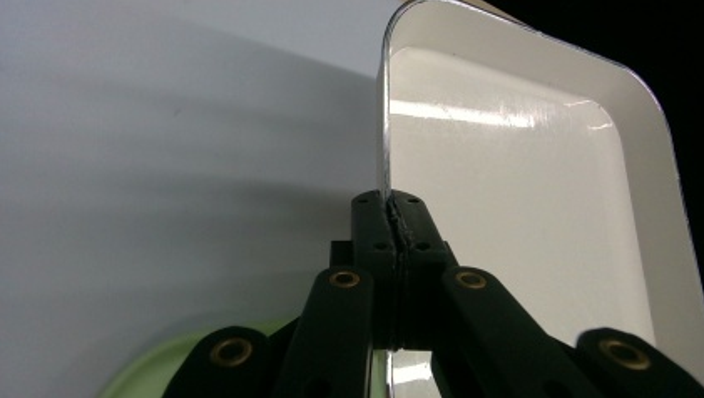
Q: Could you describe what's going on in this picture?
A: A black gripper reaches in from the bottom of the view, its fingertips at the rim of a white, glossy container with rounded corners. Part of a light green round object peeks out at the bottom left. The surface on the left is pale grey with soft shadows across it.
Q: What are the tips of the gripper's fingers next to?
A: They are at the edge of the white container.
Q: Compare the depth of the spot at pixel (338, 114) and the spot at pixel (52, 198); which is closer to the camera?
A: The spot at pixel (52, 198).
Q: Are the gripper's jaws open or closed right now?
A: Closed, or very nearly so.
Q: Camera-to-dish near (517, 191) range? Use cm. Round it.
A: About 15cm.
